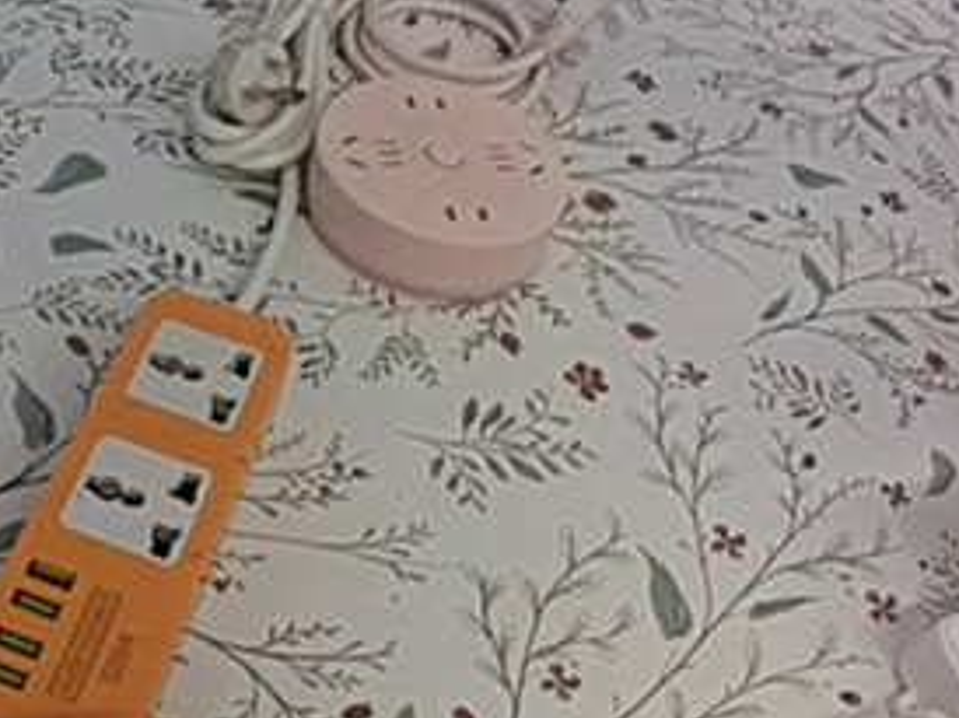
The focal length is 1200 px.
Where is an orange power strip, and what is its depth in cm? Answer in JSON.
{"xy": [75, 639], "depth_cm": 28.2}
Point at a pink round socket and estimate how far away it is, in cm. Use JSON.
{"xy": [435, 183], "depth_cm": 44.4}
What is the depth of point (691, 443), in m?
0.408
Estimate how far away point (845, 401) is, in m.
0.439
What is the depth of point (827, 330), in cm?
46.8
